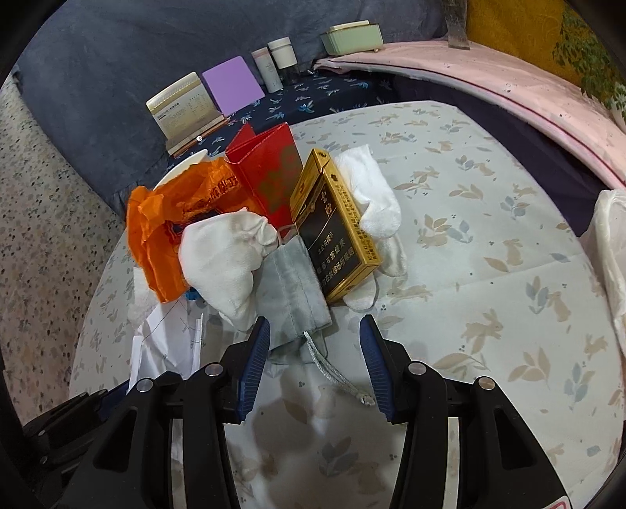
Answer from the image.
Question: Is the spot at (296, 161) further back in the scene than the box at (333, 231)? True or false?
Answer: true

Question: Tell me the distance between the grey mask at (294, 290) and the box at (333, 231).
Answer: 45 millimeters

Question: What's the distance between the spot at (443, 354) and the spot at (392, 120)?
Answer: 306 millimeters

Question: Assess if the spot at (393, 455) is at a larger distance from the camera than the grey mask at (294, 290). True or false?
Answer: false

Question: Give me the depth of the spot at (392, 120).
Answer: 288 millimeters

Question: Looking at this photo, would you say the spot at (211, 150) is nearer to the camera than the spot at (443, 354)? True or false?
Answer: false

